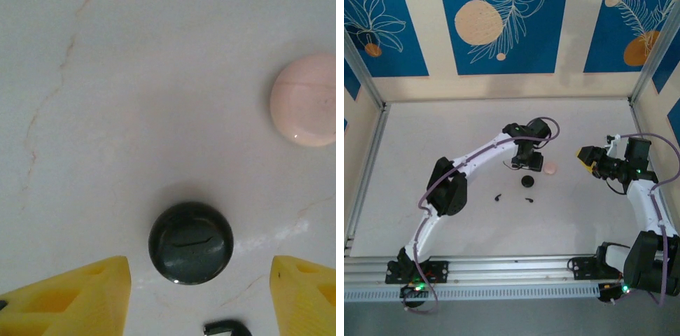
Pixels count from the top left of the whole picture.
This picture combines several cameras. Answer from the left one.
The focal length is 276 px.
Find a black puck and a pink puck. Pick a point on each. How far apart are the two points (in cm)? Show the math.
Black puck: at (190, 242), depth ≈ 15.0 cm
Pink puck: at (316, 99), depth ≈ 14.1 cm
Offset in the image plane ≈ 10.0 cm
Depth offset = 15.0 - 14.1 = 0.9 cm
Distance = √(offset in the image plane² + depth offset²) = √(10.0² + 0.9²) = 10.0 cm
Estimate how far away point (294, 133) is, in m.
0.148
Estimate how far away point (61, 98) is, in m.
0.147
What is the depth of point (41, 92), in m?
0.145
